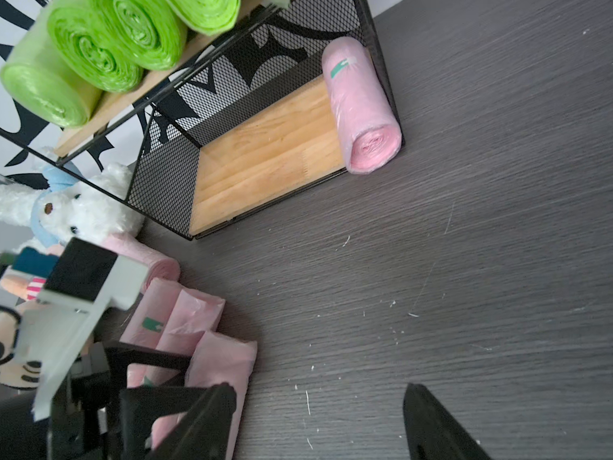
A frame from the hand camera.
Question: From the camera's view, to catch the lime green plastic trash-bag roll @ (38, 79) before it topples sideways into the pink roll @ (367, 124), put the support on its left or right side?
Answer: Right.

Question: If a cloth were dragged sideways across the view toward the right, which would be the final one it met, the lime green plastic trash-bag roll @ (38, 79) or the pink roll @ (367, 124)?
Answer: The pink roll.

